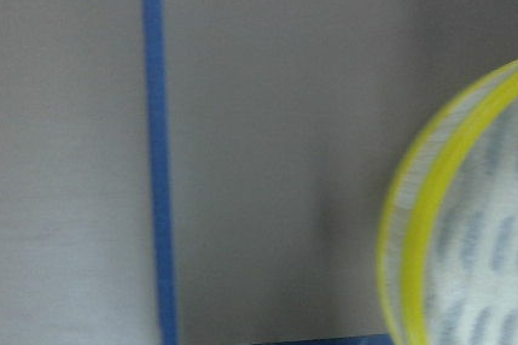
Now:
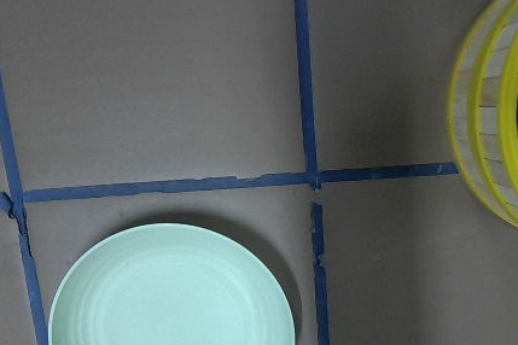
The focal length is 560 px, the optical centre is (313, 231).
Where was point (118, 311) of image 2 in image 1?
out of view
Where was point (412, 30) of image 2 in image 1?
[320, 149]
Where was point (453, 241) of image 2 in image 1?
out of view
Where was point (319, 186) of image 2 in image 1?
out of view
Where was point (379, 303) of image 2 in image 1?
out of view
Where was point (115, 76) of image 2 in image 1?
out of view
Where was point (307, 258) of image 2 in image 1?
out of view
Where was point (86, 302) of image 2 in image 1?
out of view
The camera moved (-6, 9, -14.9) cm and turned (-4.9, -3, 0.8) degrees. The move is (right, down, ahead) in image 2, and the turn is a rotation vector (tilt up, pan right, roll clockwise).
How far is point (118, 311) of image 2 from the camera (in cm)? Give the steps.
Match in image 1: out of view, so can't triangulate
Estimated depth ≈ 47.4 cm
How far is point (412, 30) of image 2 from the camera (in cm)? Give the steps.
Match in image 1: (320, 149)
Lens distortion: small
With the camera's turn undone = (320, 149) rotated by (4.9, 3, -0.8) degrees = (348, 99)
Parallax in y = 99 − 30 = 69 px
Pixels from centre = 99 − 231 = -132 px
Depth = (focal length × move down − pixels from centre × move ahead) / parallax = (560 × 9 − (-132) × (-14.9)) / 69 = (5040 − 1966.8) / 69 = 3073.2 / 69 = 44.5 cm
